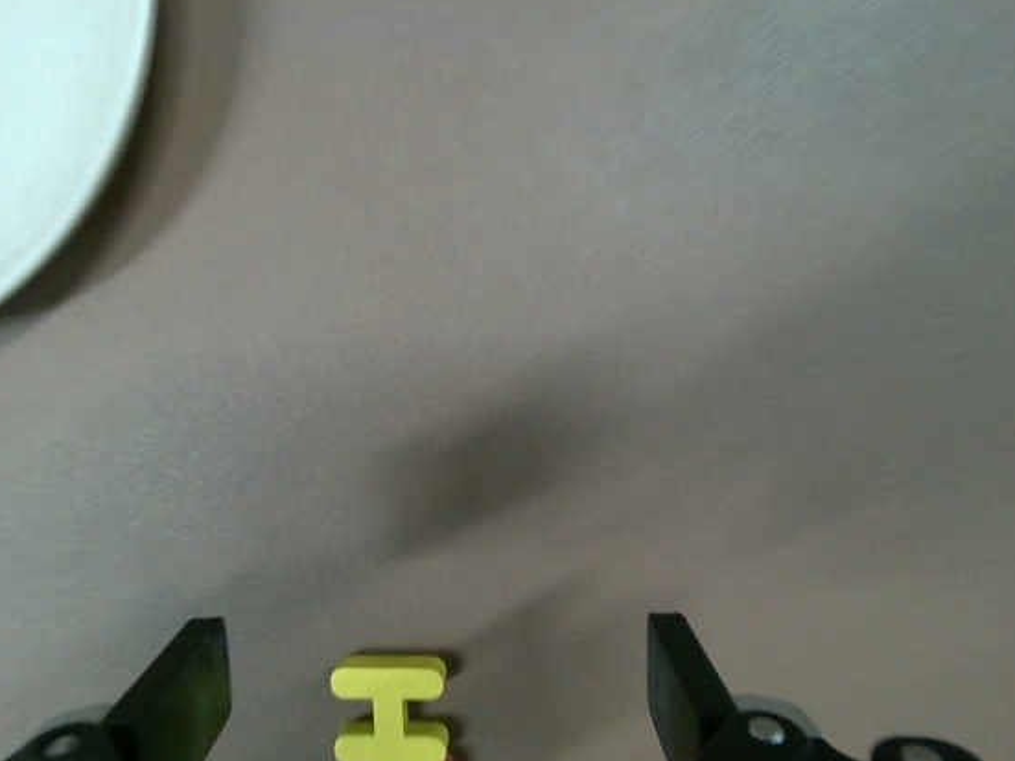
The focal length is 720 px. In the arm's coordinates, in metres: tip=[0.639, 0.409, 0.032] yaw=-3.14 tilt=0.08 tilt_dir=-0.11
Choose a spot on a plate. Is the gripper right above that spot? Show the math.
Plate: pixel (23, 17)
Spot straight below the gripper: (457, 564)
Offset right in the picture ≈ -0.111 m
Offset up in the picture ≈ 0.149 m
Picture right, in the arm's axes = (cos(yaw), sin(yaw)) = (cos(-3.14), sin(-3.14)) = (-1.000, -0.002)
Picture up, in the arm's axes = (-sin(yaw), cos(yaw)) = (0.002, -1.000)
Move = offset right × picture right + offset up × picture up = -0.111 × (-1.000, -0.002) + 0.149 × (0.002, -1.000) = (0.111, -0.149) m
New position = tip + move = (0.639, 0.409) + (0.111, -0.149) = (0.750, 0.260) m
Length of the move = √(0.111² + (-0.149)²) = 0.186 m
Lined up (within 0.02 m)? 0.186 ≥ 0.02, so no
